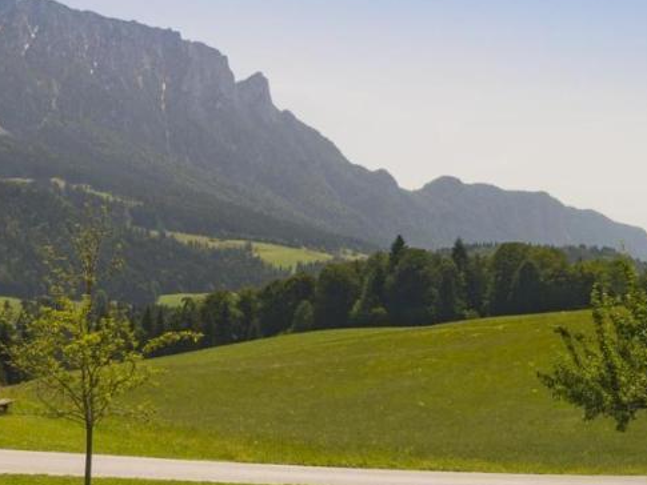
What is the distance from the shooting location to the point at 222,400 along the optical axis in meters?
54.8

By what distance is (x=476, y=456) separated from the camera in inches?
1393

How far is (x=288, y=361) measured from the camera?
71.4 m

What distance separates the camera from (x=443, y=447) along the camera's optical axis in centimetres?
3733

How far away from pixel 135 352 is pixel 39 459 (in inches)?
269

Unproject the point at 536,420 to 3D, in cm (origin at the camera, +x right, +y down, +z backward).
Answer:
(953, 834, -4481)

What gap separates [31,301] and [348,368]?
144 ft

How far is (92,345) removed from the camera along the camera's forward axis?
19530 mm

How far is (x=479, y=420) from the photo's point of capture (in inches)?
1780

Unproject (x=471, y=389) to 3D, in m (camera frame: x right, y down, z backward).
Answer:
(7.84, 8.26, -52.86)

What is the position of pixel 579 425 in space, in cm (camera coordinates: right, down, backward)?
(1105, 827, -4354)

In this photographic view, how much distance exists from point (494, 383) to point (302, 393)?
10971 mm

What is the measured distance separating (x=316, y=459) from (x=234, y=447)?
292cm

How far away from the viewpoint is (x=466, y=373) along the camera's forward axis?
187ft

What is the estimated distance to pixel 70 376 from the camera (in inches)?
767

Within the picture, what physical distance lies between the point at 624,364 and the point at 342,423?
21879 mm

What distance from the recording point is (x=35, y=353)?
63.7 ft
